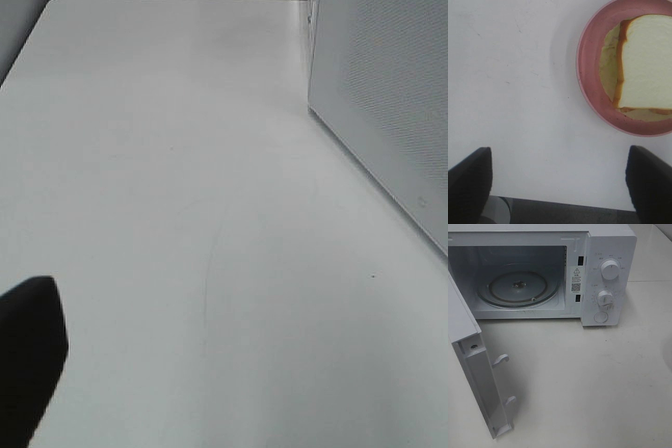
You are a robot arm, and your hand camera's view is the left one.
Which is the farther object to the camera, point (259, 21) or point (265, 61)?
point (259, 21)

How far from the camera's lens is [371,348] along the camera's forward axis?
1.188 feet

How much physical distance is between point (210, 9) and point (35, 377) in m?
0.62

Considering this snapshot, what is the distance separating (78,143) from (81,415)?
0.855 ft

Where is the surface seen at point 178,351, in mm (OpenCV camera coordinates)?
(-31, 88, 369)

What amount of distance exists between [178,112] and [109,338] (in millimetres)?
252

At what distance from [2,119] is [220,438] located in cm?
38.2

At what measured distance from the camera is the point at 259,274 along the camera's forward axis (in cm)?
40.4

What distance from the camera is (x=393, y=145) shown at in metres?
0.41

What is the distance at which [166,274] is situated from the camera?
0.41 meters

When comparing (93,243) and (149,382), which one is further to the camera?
(93,243)

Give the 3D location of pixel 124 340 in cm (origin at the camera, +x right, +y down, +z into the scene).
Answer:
(-7.0, 8.2, 37.6)

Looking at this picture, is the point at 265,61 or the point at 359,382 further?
the point at 265,61

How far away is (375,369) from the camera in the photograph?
353 mm

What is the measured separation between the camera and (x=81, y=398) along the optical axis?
1.156ft

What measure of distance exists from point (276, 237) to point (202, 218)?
6.6 cm

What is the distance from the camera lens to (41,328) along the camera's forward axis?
11.4cm

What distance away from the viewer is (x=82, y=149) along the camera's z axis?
1.643 ft

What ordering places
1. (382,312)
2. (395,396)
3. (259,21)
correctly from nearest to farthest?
1. (395,396)
2. (382,312)
3. (259,21)

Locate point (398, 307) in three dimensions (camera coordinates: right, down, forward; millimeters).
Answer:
(131, 62, 381)

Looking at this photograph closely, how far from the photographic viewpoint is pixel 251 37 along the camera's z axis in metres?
0.61

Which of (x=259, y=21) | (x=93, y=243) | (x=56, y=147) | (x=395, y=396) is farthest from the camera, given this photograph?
(x=259, y=21)

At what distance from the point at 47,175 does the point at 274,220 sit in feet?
0.70
